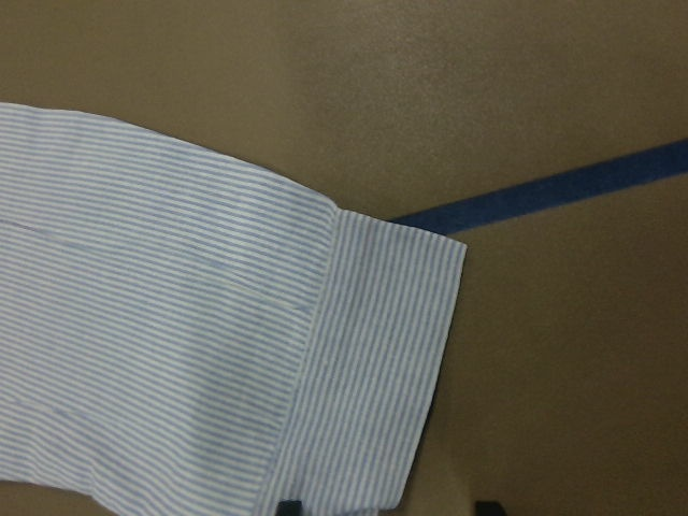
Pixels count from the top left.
**Report the depth value at point (84, 456). I need it in mm. A rough figure will do. Leave out the unit.**
186

**Report the depth value at point (531, 128). I need it in mm. A rough figure will do. Leave out the unit.**
162

**Report the depth value at point (38, 397). I need it in mm. A rough figure will do. Leave out the unit.**
197

**Report the depth value at point (467, 292). I need it in mm. A rough figure will do. Leave out the unit.**
162

**Report the depth value at point (432, 318). I need it in mm. A rough figure will do. Leave out the unit.**
163

**Report the depth value at point (415, 119). I need it in mm. A rough figure will do. Leave out the unit.**
172

